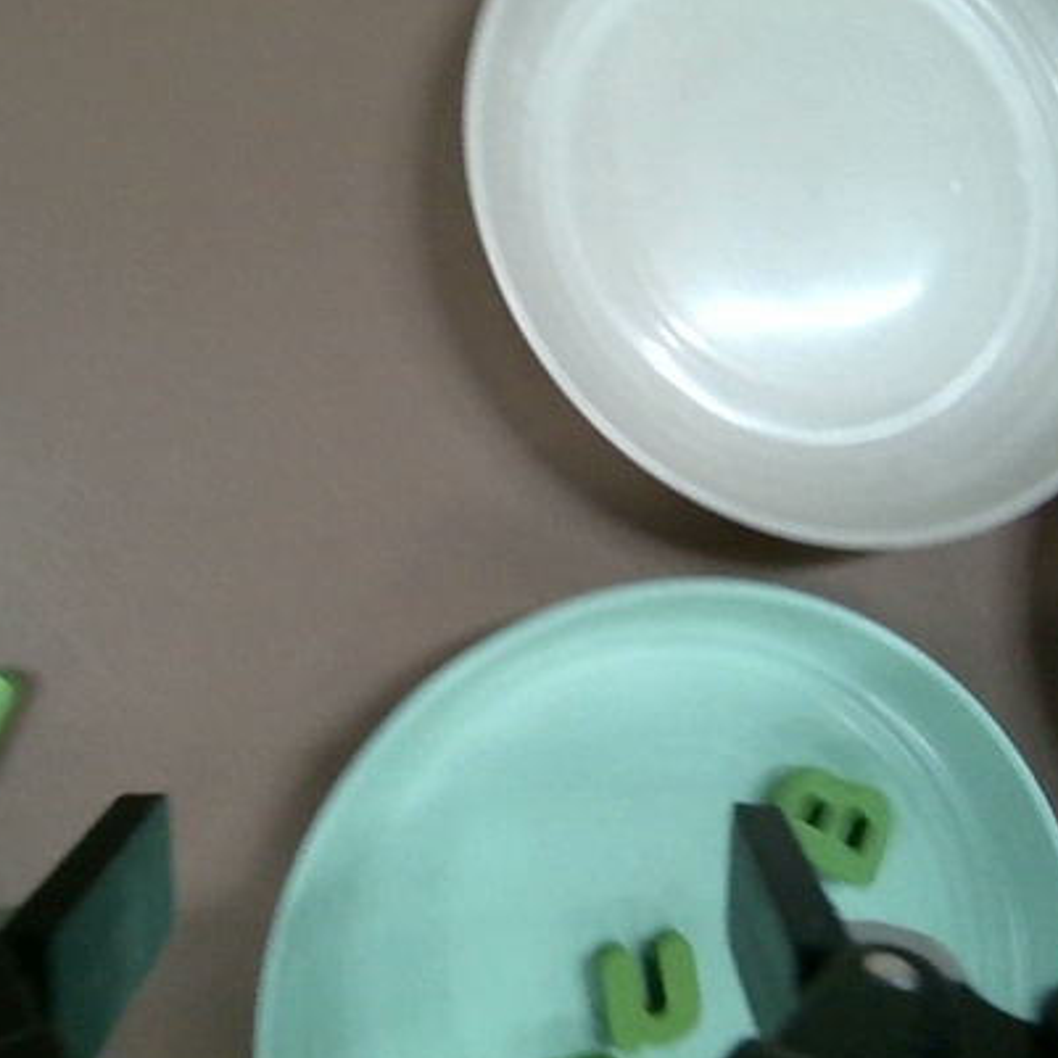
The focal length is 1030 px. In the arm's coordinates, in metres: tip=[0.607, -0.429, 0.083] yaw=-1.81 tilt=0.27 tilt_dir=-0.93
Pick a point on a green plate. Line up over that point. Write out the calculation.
Green plate: pixel (534, 816)
Where the gripper would land: (415, 777)
Gap right in the image ≈ 0.030 m
Gap up in the image ≈ -0.011 m
Image right, in the arm's axes = (cos(yaw), sin(yaw)) = (cos(-1.81), sin(-1.81)) = (-0.237, -0.972)
Image up, in the arm's axes = (-sin(yaw), cos(yaw)) = (0.972, -0.237)
Move = gap right · image right + gap up · image up = 0.030 · (-0.237, -0.972) + (-0.011) · (0.972, -0.237) = (-0.018, -0.027) m
Target = tip + move = (0.607, -0.429) + (-0.018, -0.027) = (0.589, -0.456) m
Distance to move = √((-0.018)² + (-0.027)²) = 0.032 m
Lined up before the move (within 0.02 m)? 0.032 ≥ 0.02, so no
